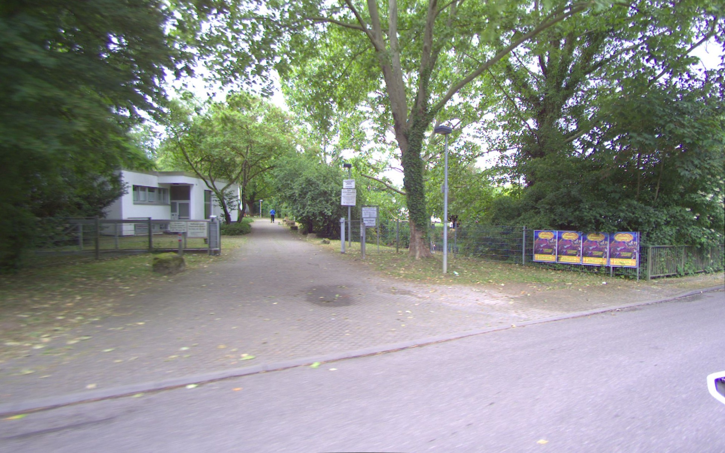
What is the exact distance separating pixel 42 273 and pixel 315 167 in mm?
16856

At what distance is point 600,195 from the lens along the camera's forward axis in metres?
13.8

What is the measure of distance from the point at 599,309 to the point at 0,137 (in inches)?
387

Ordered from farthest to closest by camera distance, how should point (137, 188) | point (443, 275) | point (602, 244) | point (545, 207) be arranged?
point (137, 188) > point (545, 207) > point (602, 244) > point (443, 275)

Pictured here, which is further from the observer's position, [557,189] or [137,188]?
[137,188]

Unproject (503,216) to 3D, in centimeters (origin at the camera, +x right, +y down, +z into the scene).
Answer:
(540, -48, 1449)

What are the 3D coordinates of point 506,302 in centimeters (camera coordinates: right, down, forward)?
(284, 141, 746)

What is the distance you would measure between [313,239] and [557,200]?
12709mm

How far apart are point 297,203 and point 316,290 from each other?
15.7 meters

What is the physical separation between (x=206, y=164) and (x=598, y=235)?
2904cm

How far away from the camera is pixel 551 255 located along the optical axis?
40.2 feet

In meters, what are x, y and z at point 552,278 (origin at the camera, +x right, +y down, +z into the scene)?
(5.23, 1.32, 10.40)

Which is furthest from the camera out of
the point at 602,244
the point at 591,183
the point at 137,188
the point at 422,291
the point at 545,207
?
the point at 137,188

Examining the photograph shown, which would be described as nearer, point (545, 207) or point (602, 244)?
point (602, 244)

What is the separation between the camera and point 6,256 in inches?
349

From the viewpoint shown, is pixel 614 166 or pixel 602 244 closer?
pixel 602 244

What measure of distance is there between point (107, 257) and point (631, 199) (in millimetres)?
15792

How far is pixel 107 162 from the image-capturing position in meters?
13.9

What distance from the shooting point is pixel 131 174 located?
23.9m

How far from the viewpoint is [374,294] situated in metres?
7.86

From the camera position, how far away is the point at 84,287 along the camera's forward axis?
736cm

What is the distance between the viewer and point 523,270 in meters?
11.0

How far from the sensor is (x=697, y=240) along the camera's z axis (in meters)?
12.4
